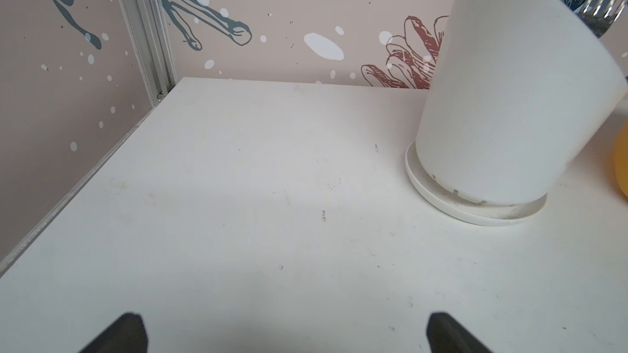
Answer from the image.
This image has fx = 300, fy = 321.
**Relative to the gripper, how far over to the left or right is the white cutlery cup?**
right 5.8 in

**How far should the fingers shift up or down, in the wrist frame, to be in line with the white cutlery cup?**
up 1.7 in

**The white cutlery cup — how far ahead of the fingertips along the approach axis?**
4.6 in

